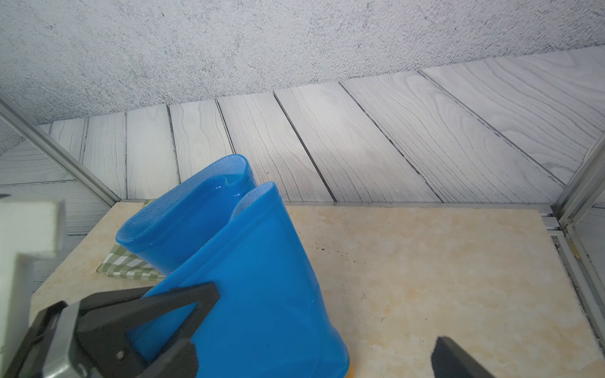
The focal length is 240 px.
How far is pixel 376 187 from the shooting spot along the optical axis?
51.4cm

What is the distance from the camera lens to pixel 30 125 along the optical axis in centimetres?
60.1

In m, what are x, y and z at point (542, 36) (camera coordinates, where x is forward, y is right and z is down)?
(0.393, 0.400, -0.236)

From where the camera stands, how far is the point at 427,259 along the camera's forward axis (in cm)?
40.5

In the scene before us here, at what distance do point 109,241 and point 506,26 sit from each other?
38.02 inches

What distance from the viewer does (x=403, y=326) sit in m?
0.350

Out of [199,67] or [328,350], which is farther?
[199,67]

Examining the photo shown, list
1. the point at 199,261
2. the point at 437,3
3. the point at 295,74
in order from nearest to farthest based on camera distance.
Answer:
the point at 199,261
the point at 437,3
the point at 295,74

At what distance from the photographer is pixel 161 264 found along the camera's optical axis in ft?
0.799

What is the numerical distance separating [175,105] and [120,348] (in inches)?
22.43

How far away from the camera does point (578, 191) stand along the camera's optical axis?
1.227 ft

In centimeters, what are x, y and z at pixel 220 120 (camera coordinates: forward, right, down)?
(52.7, -17.0, -13.2)

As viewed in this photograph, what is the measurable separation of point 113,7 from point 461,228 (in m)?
0.744

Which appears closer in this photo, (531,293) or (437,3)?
(531,293)

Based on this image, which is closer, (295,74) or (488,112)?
(488,112)

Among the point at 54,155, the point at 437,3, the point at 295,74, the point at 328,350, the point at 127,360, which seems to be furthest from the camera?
the point at 54,155

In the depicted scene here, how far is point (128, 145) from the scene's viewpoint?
64.3 cm

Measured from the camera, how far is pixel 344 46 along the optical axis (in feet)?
1.523

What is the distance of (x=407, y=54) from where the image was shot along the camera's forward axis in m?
0.459

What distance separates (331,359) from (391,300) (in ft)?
0.524

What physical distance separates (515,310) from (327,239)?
311 mm

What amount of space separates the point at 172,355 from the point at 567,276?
51.8 cm

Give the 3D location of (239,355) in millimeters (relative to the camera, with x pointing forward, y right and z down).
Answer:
(205, -53, 134)
